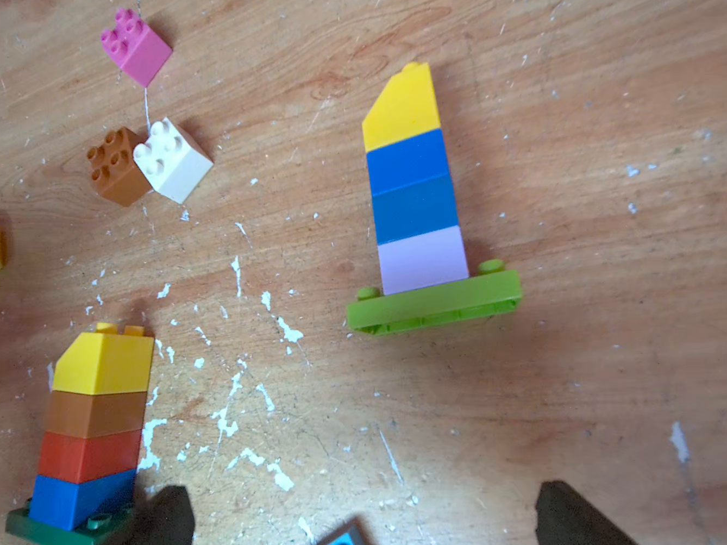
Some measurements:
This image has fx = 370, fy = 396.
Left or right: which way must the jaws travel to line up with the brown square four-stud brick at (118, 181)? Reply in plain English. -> My answer: left.
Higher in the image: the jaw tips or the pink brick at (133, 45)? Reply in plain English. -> In the image, the pink brick at (133, 45) appears higher than the jaw tips.
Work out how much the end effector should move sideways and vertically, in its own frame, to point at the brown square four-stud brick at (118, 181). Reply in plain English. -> The in-plane displacement from the gripper axis to the brown square four-stud brick at (118, 181) amounts to 0.151 m to the left and 0.045 m up.
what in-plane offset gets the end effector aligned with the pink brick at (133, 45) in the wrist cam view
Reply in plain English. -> I'd say 0.153 m to the left and 0.117 m up.
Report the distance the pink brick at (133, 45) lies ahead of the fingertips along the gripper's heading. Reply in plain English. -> Around 0.219 m to go.
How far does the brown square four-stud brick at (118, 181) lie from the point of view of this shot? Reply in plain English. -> Estimated at 0.223 m.
